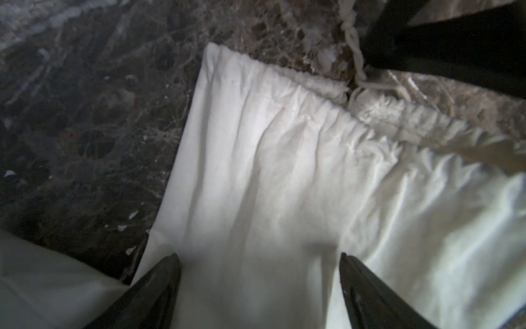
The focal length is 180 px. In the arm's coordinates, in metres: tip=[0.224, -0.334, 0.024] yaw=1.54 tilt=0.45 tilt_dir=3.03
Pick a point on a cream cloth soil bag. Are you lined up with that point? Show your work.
Cream cloth soil bag: at (291, 187)
Going straight down, the gripper lands at: (258, 262)
Gap right in the image ≈ 0.018 m
Gap up in the image ≈ 0.037 m
Image right, in the arm's axes = (cos(yaw), sin(yaw)) = (cos(1.54), sin(1.54)) = (0.031, 1.000)
Image up, in the arm's axes = (-sin(yaw), cos(yaw)) = (-1.000, 0.031)
Move = gap right × image right + gap up × image up = 0.018 × (0.031, 1.000) + 0.037 × (-1.000, 0.031) = (-0.036, 0.019) m
New position = tip + move = (0.224, -0.334) + (-0.036, 0.019) = (0.188, -0.315) m
Distance to move = √((-0.036)² + 0.019²) = 0.041 m
Lined up (within 0.02 m)? 0.041 ≥ 0.02, so no
